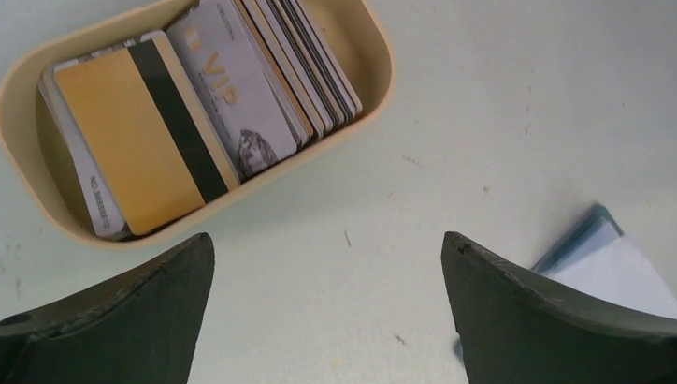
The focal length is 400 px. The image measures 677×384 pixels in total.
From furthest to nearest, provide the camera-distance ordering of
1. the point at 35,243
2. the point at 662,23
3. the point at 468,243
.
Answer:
the point at 662,23
the point at 35,243
the point at 468,243

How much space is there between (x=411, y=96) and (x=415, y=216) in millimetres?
81

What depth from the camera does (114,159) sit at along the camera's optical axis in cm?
18.6

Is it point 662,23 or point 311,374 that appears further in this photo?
point 662,23

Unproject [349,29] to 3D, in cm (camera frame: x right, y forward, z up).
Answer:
(0.6, 24.1, 9.7)

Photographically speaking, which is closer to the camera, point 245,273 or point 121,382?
point 121,382

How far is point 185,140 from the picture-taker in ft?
0.64

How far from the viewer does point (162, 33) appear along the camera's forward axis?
0.653 ft

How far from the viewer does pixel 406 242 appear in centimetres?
25.8

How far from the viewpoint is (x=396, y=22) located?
0.27 meters

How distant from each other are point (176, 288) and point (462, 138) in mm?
221

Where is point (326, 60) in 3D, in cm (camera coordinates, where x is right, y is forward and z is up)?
(-0.6, 21.5, 7.0)

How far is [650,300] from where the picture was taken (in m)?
0.26

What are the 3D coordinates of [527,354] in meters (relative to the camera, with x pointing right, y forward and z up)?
(0.040, 0.085, -0.034)

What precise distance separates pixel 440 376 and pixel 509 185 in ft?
0.45

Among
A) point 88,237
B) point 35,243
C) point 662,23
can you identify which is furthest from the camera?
point 662,23

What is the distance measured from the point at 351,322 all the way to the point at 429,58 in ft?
0.60

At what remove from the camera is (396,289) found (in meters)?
0.25

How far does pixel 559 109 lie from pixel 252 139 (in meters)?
0.23

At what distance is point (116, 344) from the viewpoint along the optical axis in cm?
8.0

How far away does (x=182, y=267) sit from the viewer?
0.12 meters

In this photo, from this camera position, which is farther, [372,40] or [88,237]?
[372,40]

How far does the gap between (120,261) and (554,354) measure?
0.21 metres
